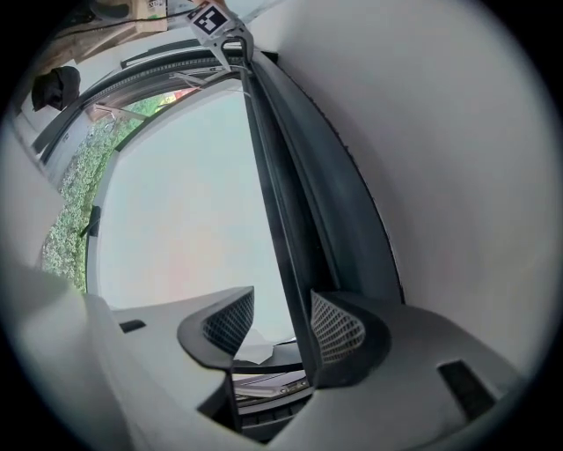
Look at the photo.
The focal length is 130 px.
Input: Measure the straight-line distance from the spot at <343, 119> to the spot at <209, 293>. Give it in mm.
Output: Approximately 394 millimetres
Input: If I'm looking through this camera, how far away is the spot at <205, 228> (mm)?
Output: Approximately 236 millimetres
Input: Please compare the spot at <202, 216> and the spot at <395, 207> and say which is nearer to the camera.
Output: The spot at <395, 207>
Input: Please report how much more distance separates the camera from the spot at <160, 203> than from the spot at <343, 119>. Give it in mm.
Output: Approximately 64 millimetres
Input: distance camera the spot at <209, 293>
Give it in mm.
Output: Approximately 201 millimetres
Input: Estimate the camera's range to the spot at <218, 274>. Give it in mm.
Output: Approximately 211 millimetres
